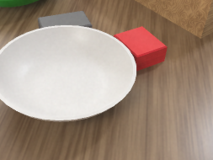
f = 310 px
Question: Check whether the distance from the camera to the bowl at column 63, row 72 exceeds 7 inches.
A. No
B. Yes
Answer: B

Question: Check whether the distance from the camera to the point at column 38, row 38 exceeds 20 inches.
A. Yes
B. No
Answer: B

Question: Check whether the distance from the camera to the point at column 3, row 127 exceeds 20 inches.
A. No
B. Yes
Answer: A

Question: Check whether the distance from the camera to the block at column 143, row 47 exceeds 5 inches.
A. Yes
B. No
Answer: A

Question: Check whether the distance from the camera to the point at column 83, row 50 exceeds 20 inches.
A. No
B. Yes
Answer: A

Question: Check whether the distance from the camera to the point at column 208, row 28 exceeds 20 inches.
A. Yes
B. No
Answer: B

